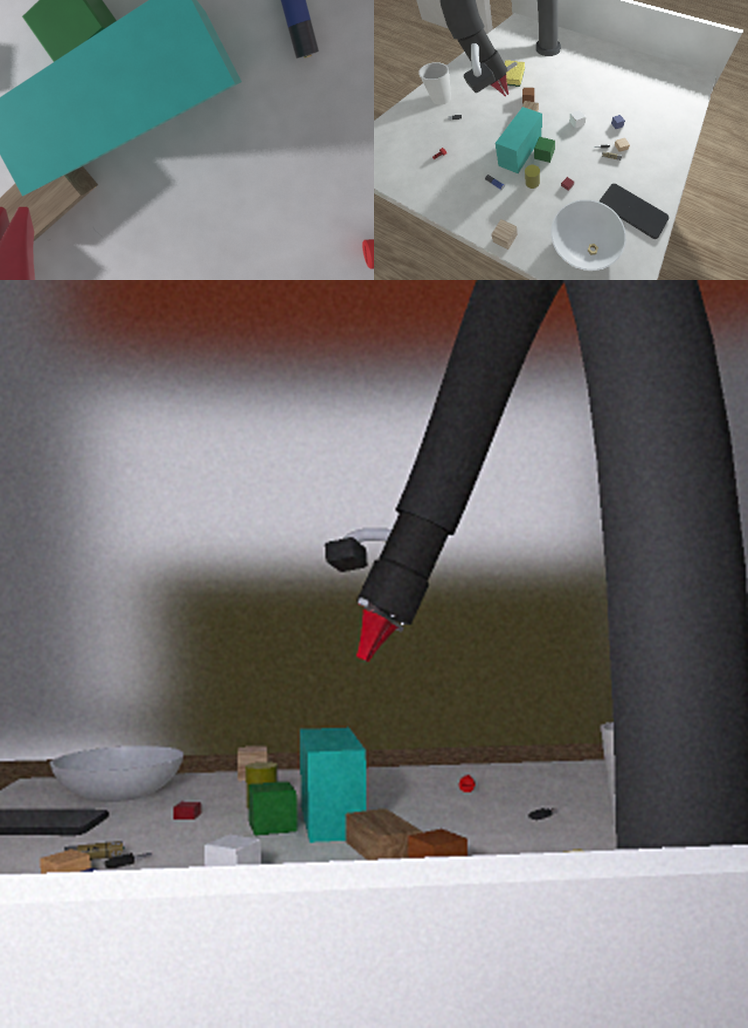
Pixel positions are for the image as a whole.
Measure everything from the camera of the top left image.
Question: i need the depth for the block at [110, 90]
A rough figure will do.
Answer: 7 inches

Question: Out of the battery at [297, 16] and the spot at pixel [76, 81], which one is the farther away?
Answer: the battery at [297, 16]

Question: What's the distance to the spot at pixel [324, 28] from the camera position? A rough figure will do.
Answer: 10 inches

